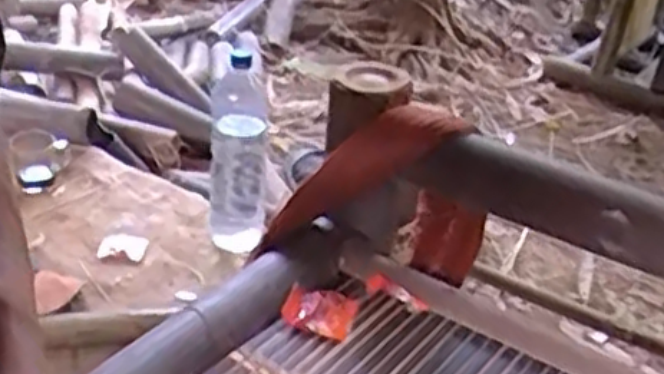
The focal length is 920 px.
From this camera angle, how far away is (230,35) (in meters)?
2.713

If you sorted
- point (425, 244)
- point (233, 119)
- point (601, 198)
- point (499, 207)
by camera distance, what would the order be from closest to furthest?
point (601, 198), point (499, 207), point (425, 244), point (233, 119)

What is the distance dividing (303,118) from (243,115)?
1073 mm

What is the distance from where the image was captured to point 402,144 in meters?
0.802

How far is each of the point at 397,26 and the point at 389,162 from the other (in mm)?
1902

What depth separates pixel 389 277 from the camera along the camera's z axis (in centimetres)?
82.2

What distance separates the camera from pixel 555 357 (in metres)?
0.746

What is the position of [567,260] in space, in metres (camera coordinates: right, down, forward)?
(0.488, 0.152, 1.944)

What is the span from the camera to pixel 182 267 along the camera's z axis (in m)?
1.388

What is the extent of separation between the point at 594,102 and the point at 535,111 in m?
0.211

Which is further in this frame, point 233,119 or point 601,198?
point 233,119

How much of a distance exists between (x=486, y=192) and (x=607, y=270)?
1238 mm

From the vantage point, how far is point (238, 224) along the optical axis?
1367mm

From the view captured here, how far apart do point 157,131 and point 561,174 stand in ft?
4.021

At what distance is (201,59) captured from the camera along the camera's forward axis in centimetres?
260.1

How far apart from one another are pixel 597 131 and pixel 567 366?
1.945 meters

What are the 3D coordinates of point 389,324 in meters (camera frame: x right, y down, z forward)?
(0.048, 0.116, 0.784)

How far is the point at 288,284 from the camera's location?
79.2 cm

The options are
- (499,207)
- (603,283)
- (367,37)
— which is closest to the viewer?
(499,207)

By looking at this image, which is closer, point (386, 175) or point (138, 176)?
point (386, 175)

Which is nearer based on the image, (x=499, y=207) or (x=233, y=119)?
(x=499, y=207)

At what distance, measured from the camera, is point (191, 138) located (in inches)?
78.20

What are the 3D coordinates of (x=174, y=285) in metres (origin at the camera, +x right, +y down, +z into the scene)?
(-0.233, 0.146, 1.356)
